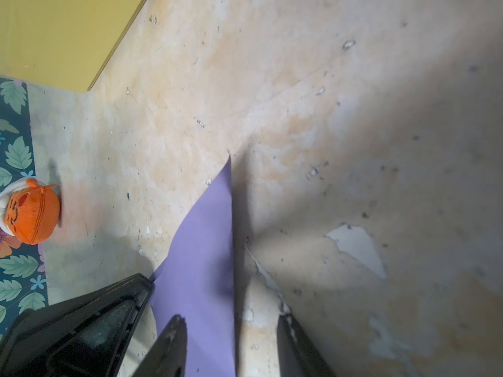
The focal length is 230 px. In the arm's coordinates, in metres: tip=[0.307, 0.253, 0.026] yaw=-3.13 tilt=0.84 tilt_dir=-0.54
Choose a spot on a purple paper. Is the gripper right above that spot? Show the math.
Purple paper: pixel (203, 245)
Going straight down, the gripper lands at: (255, 309)
Error right in the image ≈ -0.031 m
Error up in the image ≈ 0.023 m
Image right, in the arm's axes = (cos(yaw), sin(yaw)) = (cos(-3.13), sin(-3.13)) = (-1.000, -0.012)
Image up, in the arm's axes = (-sin(yaw), cos(yaw)) = (0.012, -1.000)
Move = error right · image right + error up · image up = -0.031 · (-1.000, -0.012) + 0.023 · (0.012, -1.000) = (0.031, -0.023) m
Target = tip + move = (0.307, 0.253) + (0.031, -0.023) = (0.338, 0.230) m
Distance to move = √(0.031² + (-0.023)²) = 0.039 m
Lined up (within 0.02 m)? 0.039 ≥ 0.02, so no
